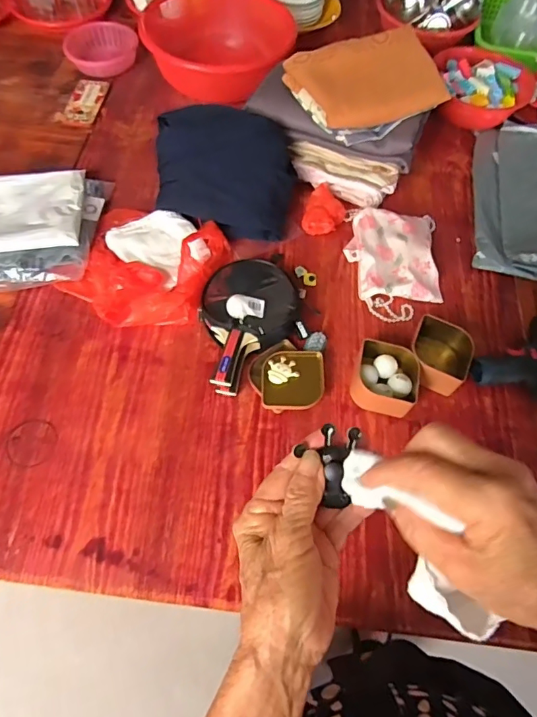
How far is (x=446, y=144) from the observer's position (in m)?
1.086

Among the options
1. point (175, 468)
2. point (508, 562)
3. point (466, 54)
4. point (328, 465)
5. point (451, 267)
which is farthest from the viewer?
point (466, 54)

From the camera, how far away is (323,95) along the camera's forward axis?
0.890 m

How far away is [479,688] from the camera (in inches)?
19.01

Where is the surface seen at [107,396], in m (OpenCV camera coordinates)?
(-0.259, 0.061, 0.785)

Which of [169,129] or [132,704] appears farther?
[132,704]

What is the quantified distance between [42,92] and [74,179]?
38.1 cm

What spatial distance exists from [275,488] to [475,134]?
1101 millimetres

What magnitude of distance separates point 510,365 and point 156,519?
604 millimetres

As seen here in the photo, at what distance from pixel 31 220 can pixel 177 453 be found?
1.679 feet

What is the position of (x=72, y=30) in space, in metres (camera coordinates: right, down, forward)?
(-0.483, -0.806, 1.202)

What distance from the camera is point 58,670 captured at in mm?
1140

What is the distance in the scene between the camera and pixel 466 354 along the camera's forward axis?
827 mm

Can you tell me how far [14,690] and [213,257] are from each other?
42.55 inches

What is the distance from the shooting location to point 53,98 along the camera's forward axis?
1.137m

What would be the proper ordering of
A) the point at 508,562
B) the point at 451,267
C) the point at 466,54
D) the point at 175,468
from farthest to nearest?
the point at 466,54 > the point at 451,267 > the point at 175,468 > the point at 508,562

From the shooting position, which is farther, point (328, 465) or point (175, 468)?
point (175, 468)

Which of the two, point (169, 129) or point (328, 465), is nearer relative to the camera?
point (328, 465)

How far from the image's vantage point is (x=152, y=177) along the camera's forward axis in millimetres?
1022

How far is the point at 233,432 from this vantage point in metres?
0.775

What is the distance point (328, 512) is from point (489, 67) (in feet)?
3.868

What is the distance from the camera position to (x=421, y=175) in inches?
41.44

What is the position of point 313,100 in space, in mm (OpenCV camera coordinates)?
(84, -479, 906)
